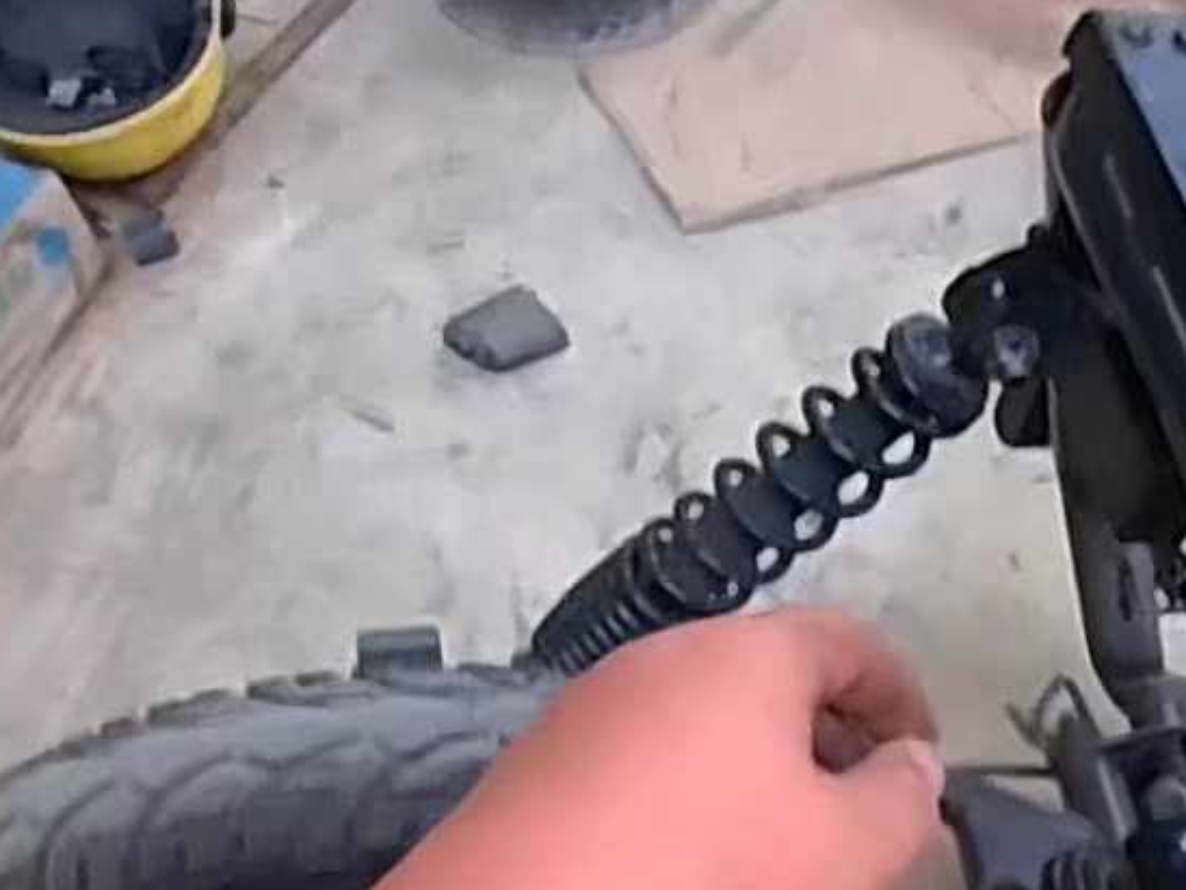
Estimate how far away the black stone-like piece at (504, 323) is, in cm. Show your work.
Endpoints: (459, 357), (551, 310)
Real size ≈ 7.3 cm
Size in pixels = √((551 - 459)² + (357 - 310)²) = 103 px
Focal length ≈ 1570 px
Depth = focal length × real size / size in pixels = 1570 × 7.3 / 103 = 111.3 cm
